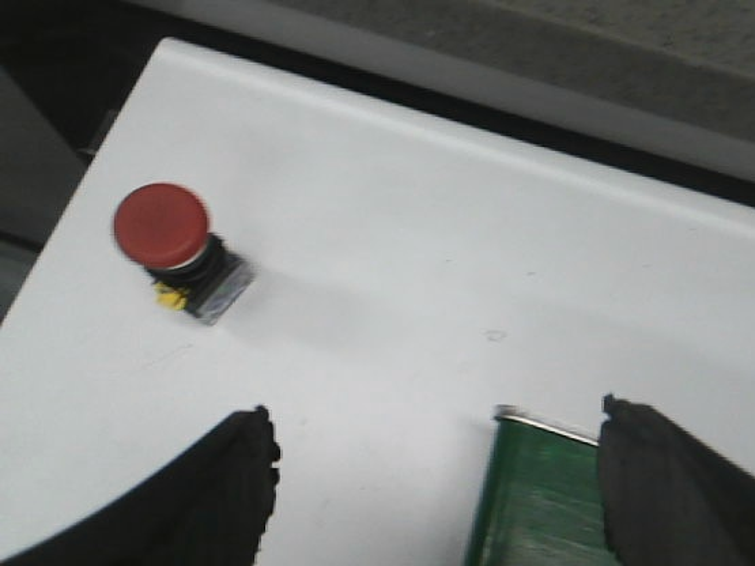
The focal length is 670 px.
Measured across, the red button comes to 0.036m.
